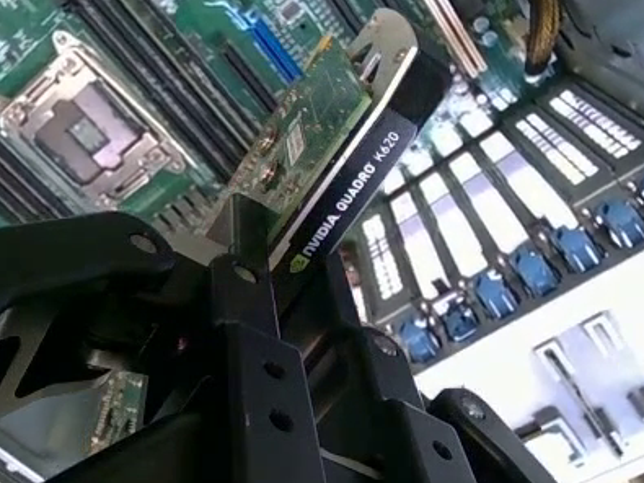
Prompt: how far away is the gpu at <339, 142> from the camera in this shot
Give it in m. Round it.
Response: about 0.13 meters

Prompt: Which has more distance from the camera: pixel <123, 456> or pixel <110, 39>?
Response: pixel <110, 39>

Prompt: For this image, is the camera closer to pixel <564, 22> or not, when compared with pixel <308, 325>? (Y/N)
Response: N

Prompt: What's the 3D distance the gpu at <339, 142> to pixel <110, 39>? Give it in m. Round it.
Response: about 0.26 meters

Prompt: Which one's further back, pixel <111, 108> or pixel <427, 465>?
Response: pixel <111, 108>

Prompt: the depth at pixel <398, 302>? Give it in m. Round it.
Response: about 0.32 meters

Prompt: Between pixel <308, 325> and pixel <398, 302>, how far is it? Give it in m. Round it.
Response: about 0.19 meters

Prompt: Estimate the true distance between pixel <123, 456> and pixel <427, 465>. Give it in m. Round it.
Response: about 0.04 meters

